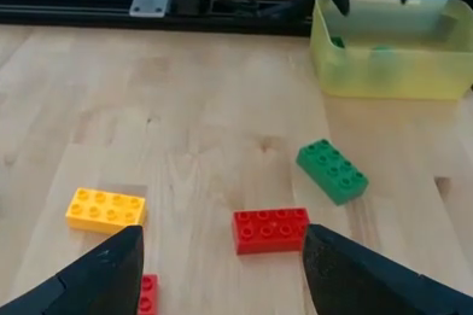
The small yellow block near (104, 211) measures 1.4 inches across.
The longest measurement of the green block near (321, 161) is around 2.6 inches.
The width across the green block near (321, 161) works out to 1.4 inches.
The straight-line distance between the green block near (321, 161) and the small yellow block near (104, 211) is 8.2 inches.
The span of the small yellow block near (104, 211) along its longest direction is 2.6 inches.
